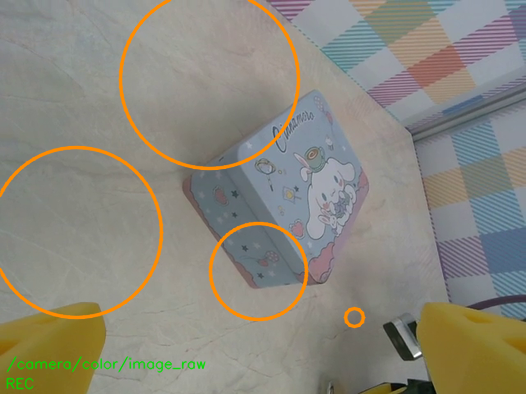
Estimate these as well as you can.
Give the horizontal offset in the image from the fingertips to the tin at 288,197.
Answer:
right by 2.3 centimeters
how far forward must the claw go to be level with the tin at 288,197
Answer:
~16.1 centimeters
